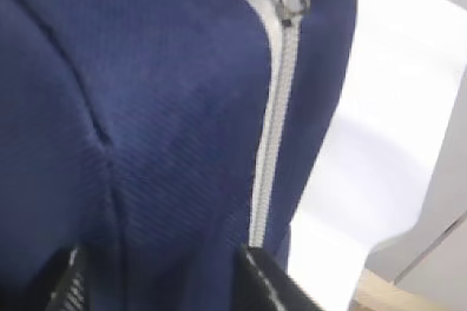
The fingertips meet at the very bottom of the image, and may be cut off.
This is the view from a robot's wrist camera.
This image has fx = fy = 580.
[request] In the wrist view, how should the gripper be shifted to sit in line with the bag at (129, 50)?
[A] left by 1 centimeter and up by 5 centimeters
[B] left by 1 centimeter and down by 5 centimeters
[reply] A
